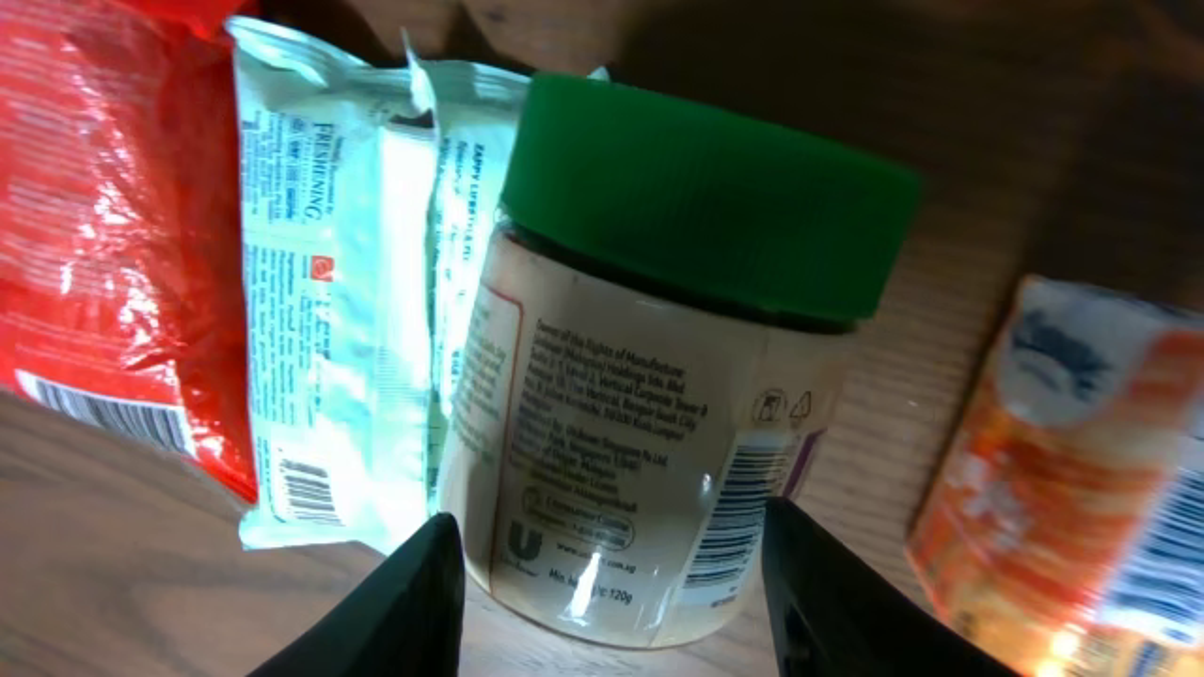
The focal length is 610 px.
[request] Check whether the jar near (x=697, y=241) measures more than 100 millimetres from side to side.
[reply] no
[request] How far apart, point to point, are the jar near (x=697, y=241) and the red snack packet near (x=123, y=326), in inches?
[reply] 5.2 inches
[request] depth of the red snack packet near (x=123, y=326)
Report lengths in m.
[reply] 0.134 metres
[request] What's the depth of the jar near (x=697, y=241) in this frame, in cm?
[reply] 7.9 centimetres
